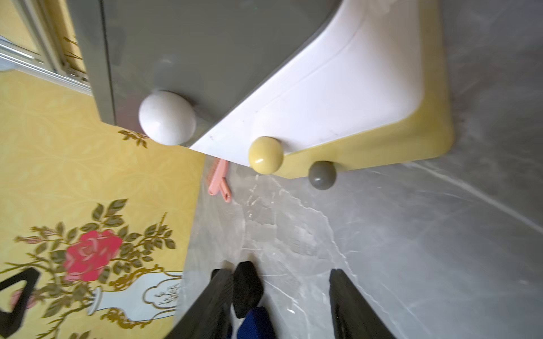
**How much more depth does the surface at x=163, y=312 have than the surface at x=90, y=248? [mm]**
That's about 85 mm.

**I need the depth offset of the surface at x=251, y=199 relative to the surface at x=457, y=94, please. [mm]**
Around 209 mm deeper.

**which one is more distant the surface at x=138, y=299 or the surface at x=251, y=322**
The surface at x=138, y=299, by depth.

**Estimate the camera's range to the surface at x=411, y=53. [mm]**
I'd say 92 mm.

**How far is the surface at x=163, y=312 to the surface at x=90, y=248? [mm]**
280 mm or so.

